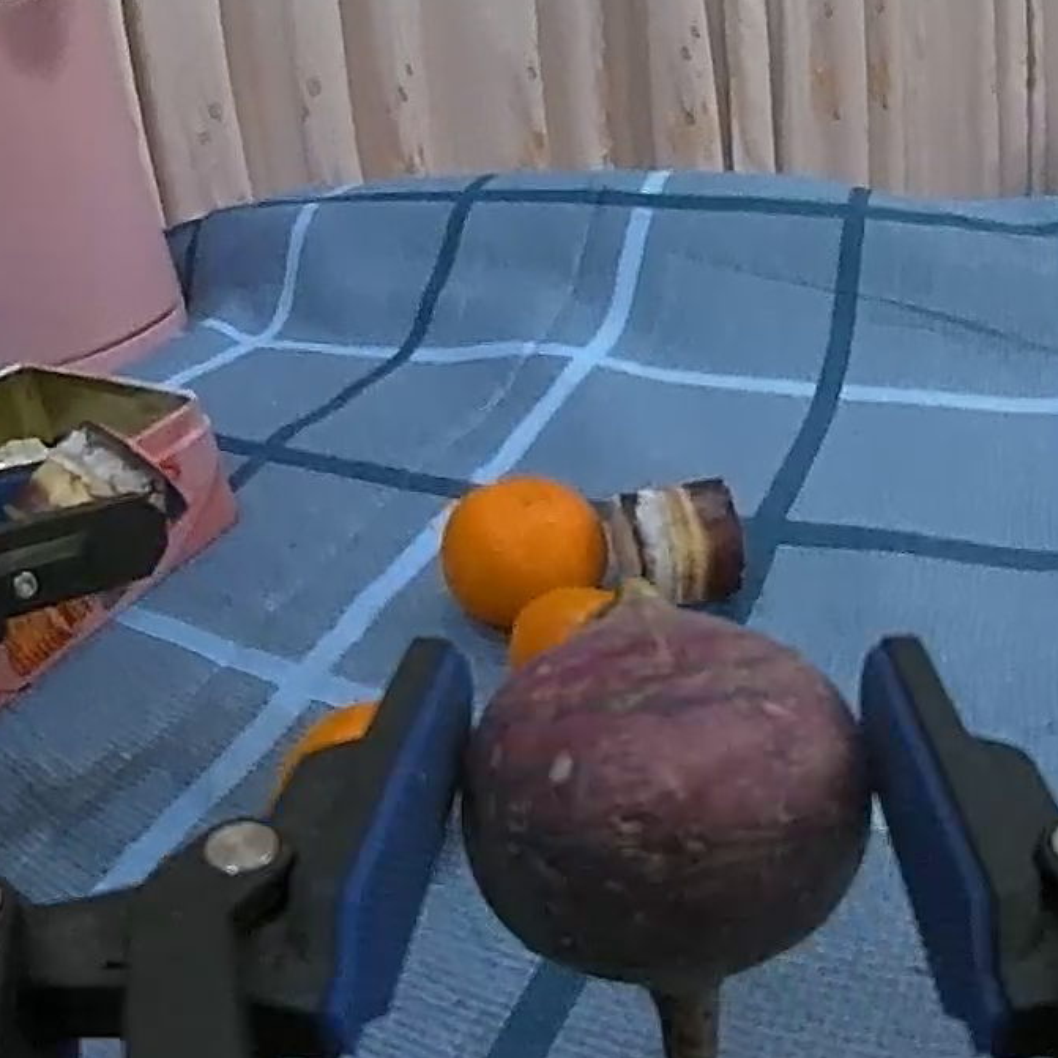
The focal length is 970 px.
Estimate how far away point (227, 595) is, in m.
0.29
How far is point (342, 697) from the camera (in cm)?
24.5
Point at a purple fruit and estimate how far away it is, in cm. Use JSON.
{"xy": [666, 808], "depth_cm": 9.1}
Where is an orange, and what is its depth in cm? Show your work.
Location: (525, 536)
Endpoints: (445, 581), (594, 508)
Size in the image = sqrt((594 - 445)**2 + (581 - 508)**2) = 166 px
Actual size ~ 4.7 cm
Depth = focal length * actual size / size in the image = 970 * 4.7 / 166 = 27.5 cm
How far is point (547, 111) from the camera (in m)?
1.42
